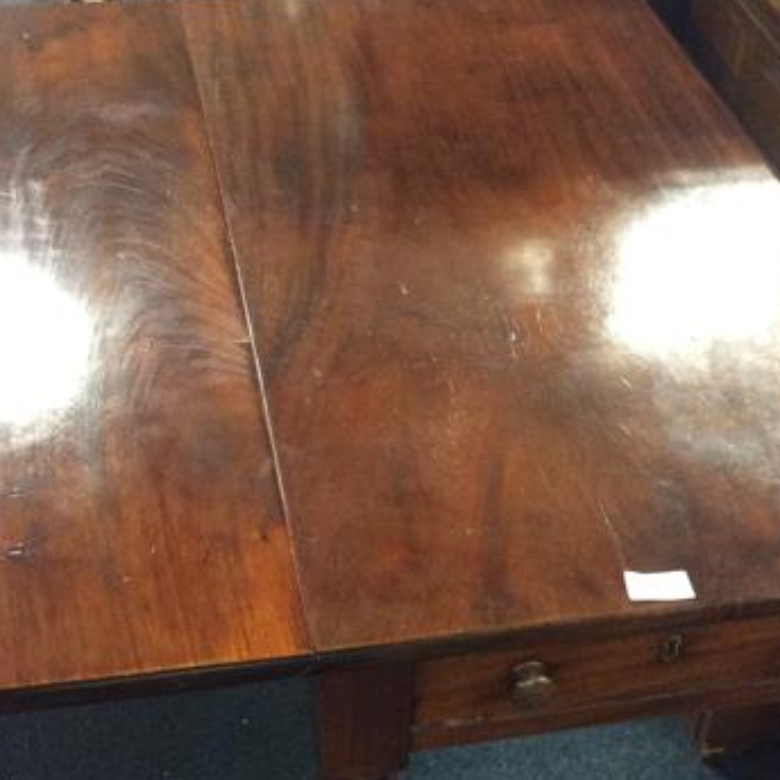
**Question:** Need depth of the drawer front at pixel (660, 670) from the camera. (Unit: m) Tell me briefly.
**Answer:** 1.88 meters, roughly.

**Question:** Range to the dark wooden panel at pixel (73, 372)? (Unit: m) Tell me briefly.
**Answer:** 1.94 meters or so.

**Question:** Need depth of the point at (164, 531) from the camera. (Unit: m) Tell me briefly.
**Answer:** Roughly 1.79 meters.

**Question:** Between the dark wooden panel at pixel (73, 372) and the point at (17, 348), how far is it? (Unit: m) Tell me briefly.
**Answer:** Roughly 0.07 meters in a straight line.

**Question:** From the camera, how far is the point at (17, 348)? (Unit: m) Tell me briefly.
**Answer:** Estimated at 1.96 meters.

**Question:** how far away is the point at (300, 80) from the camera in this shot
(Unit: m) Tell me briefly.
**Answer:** Looks like 2.41 meters.

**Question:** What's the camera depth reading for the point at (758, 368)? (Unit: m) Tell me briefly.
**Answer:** About 1.99 meters.

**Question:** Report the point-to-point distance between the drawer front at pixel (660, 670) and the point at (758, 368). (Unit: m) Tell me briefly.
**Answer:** Approximately 0.31 meters.

